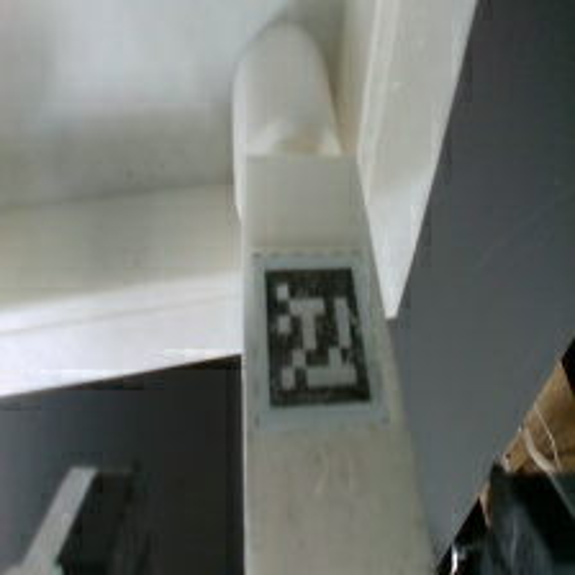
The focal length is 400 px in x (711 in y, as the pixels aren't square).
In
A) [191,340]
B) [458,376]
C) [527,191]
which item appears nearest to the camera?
[191,340]

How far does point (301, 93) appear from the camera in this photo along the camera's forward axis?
4.55 inches

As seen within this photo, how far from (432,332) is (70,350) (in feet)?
0.58

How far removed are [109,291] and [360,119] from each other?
0.278 ft

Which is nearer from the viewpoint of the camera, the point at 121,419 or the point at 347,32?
the point at 347,32

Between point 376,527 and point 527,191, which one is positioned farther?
point 527,191

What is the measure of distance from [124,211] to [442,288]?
15.3 cm

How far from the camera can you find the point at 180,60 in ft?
0.41

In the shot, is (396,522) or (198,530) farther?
(198,530)

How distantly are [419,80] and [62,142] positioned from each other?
11.2 centimetres

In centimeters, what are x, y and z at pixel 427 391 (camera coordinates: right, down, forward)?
(8.6, 3.9, 25.8)

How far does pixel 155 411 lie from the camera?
0.22 meters

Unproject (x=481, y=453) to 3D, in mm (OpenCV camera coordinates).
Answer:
(148, 75, 318)

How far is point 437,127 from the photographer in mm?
119

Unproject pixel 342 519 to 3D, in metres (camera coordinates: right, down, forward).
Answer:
(0.009, 0.023, 0.070)

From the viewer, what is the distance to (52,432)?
21.5cm

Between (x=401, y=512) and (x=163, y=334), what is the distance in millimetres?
98

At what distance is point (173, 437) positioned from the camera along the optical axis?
236 mm

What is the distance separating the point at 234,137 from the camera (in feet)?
0.41

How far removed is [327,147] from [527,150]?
0.11 metres

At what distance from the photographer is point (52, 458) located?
8.89 inches

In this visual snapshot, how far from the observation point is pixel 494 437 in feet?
1.01

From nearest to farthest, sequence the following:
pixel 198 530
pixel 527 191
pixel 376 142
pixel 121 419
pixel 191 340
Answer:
pixel 376 142 → pixel 191 340 → pixel 527 191 → pixel 121 419 → pixel 198 530
